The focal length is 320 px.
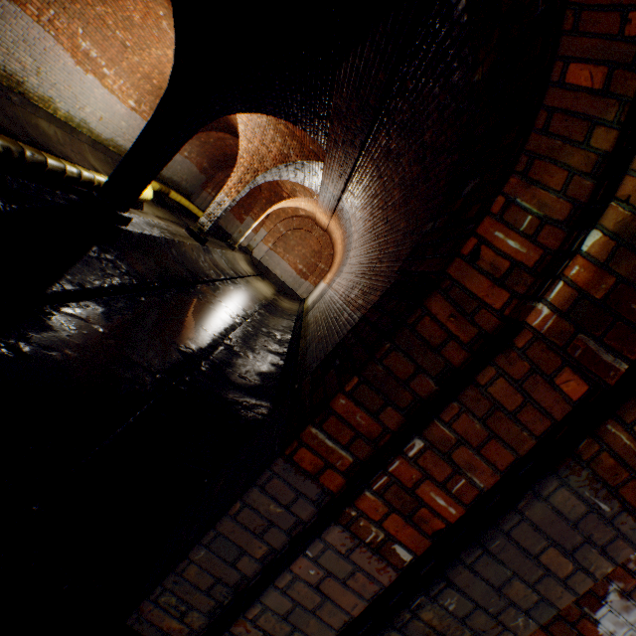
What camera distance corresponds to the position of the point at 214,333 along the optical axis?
6.72 meters

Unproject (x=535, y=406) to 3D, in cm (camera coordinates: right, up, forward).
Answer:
(81, -33, 118)

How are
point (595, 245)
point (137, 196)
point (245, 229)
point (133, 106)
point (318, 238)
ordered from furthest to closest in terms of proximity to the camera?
1. point (318, 238)
2. point (245, 229)
3. point (133, 106)
4. point (137, 196)
5. point (595, 245)

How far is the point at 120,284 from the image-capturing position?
5.14 m

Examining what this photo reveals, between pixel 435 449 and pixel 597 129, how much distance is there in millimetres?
1305

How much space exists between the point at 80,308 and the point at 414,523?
4583 millimetres

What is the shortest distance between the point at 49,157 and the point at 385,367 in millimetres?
7408

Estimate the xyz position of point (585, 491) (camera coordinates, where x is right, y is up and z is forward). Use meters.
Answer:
(0.94, -0.61, 1.12)

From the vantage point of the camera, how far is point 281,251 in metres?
21.0

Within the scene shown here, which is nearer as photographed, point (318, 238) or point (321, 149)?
point (321, 149)

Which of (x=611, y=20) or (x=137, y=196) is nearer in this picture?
(x=611, y=20)

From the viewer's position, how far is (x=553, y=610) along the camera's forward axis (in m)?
1.21

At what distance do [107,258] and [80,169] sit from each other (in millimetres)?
2754

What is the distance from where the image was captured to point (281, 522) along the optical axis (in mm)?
1400

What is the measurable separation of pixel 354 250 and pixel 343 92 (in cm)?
592

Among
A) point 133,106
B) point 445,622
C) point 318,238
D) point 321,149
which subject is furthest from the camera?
point 318,238

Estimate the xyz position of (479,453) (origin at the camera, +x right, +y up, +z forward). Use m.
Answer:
(0.61, -0.51, 1.20)

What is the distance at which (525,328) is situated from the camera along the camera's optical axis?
114 centimetres

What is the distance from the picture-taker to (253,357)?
263 inches

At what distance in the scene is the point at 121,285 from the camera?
5.14m

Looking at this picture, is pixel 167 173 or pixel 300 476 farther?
pixel 167 173

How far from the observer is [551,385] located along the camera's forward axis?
1.17 metres

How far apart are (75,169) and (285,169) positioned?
5.96m
